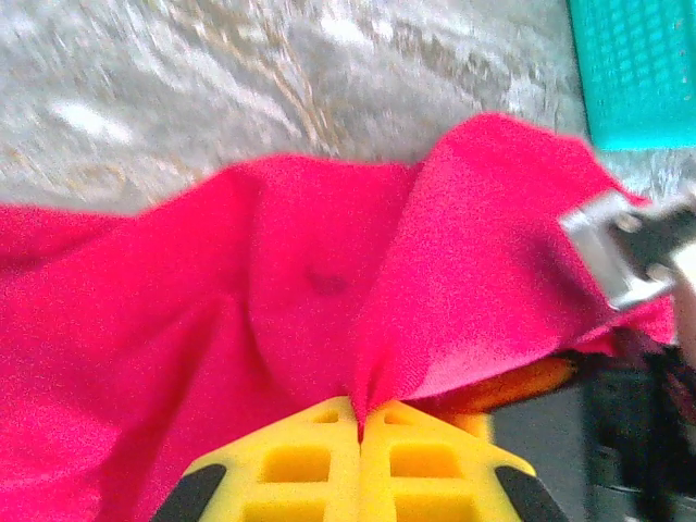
Please tell me the depth of the spot at pixel column 643, row 193 as seen from the camera.
=> Maybe 458 mm.
Which object lies further away from the lens, the spot at pixel column 338, row 226 or the spot at pixel column 386, row 121?
=> That would be the spot at pixel column 386, row 121.
camera to the spot at pixel column 261, row 220 distance pls
=> I'd estimate 219 mm.
How much distance separates the camera from the spot at pixel column 314, row 185?
=> Roughly 237 mm from the viewpoint.
From where this photo was taken, how far away is the spot at pixel column 259, row 276?
=> 214 mm.
Camera distance of the spot at pixel column 228, row 127?
=> The spot at pixel column 228, row 127 sits about 220 mm away.
